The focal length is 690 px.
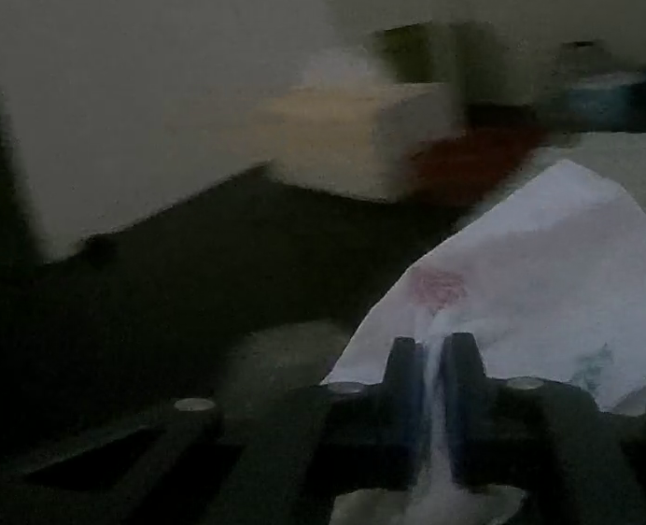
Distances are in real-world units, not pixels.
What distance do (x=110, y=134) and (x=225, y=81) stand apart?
0.27m

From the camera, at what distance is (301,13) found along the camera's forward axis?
0.84 meters

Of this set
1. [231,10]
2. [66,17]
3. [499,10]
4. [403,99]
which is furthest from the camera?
[66,17]

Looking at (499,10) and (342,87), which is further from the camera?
(499,10)

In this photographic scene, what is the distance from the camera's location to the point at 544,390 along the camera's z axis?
9.0 centimetres

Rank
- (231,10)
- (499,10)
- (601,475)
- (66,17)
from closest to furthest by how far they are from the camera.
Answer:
(601,475) < (499,10) < (231,10) < (66,17)

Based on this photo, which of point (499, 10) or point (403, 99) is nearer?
point (403, 99)

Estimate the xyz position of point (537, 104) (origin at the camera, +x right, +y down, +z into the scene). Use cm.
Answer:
(21.8, -16.1, 68.0)

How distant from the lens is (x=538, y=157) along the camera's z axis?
467mm

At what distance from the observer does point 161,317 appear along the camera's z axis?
0.45m

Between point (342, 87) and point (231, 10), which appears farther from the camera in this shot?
point (231, 10)

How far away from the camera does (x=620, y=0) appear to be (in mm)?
571

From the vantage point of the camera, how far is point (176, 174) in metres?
1.06

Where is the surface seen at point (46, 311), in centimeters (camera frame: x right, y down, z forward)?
(-20.8, 4.0, 49.7)

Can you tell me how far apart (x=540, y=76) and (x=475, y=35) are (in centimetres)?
8.4

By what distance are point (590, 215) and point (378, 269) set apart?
0.28 metres

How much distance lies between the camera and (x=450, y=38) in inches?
28.43

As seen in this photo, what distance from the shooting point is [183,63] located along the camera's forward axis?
0.96 m

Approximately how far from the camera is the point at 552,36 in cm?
63.9

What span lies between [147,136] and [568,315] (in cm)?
99.7

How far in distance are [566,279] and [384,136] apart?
14.89 inches

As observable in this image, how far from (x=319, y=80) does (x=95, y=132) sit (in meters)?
0.64

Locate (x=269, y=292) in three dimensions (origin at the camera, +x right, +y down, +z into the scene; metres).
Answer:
(-0.034, 0.019, 0.439)
